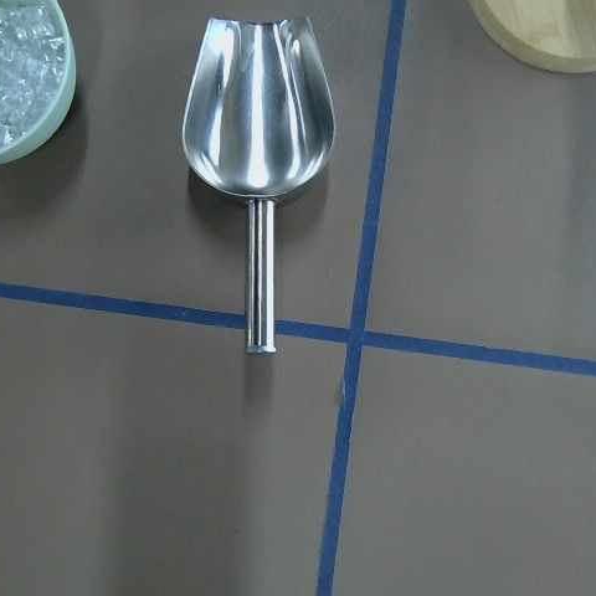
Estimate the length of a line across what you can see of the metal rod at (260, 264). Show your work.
True size ≈ 9.5 cm
Opposite edges: (260, 200), (260, 353)
Size in the image = 353 − 200 = 153 px
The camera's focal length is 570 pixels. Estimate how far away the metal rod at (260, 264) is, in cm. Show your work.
Distance from the camera = focal length × true size / size in the image = 570 × 9.5 / 153 = 35.4 cm
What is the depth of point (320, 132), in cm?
37.0
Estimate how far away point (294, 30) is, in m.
0.394
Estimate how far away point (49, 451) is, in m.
0.387
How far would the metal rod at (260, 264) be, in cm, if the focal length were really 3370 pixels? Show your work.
Distance from the camera = focal length × true size / size in the image = 3370 × 9.5 / 153 = 209.2 cm
